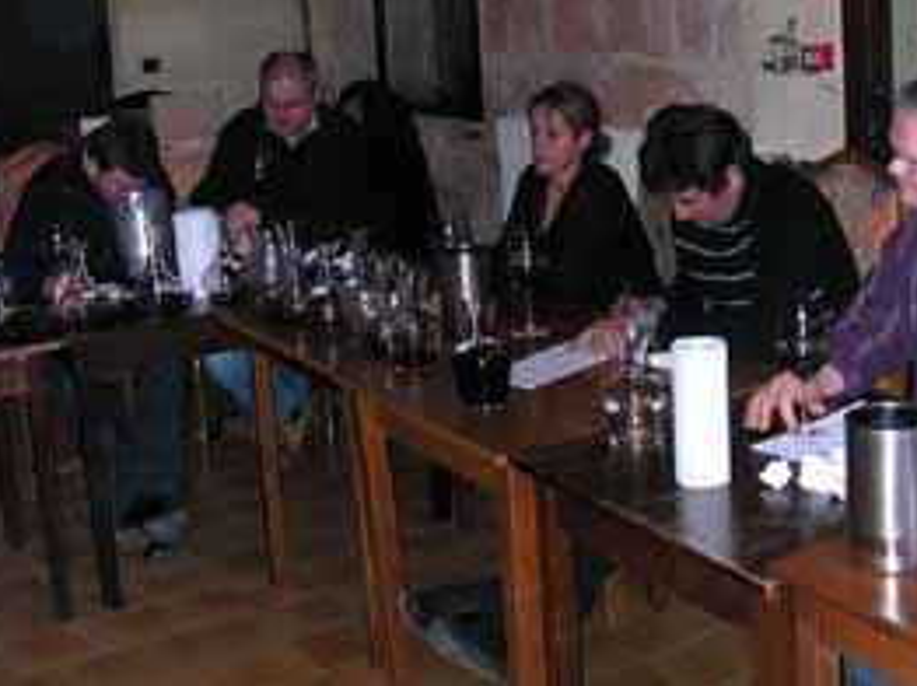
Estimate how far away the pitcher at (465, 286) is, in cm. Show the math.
Opposite edges: (459, 245), (469, 338)
Real span ≈ 21.9 cm
Span in the image = √((469 − 459)² + (338 − 245)²) = 94 px
Focal length ≈ 1470 px
Depth = focal length × real span / span in the image = 1470 × 21.9 / 94 = 342.5 cm
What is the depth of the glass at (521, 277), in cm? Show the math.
Opposite edges: (514, 230), (526, 340)
Real span ≈ 25.8 cm
Span in the image = √((526 − 514)² + (340 − 230)²) = 111 px
Depth = focal length × real span / span in the image = 1470 × 25.8 / 111 = 341.7 cm
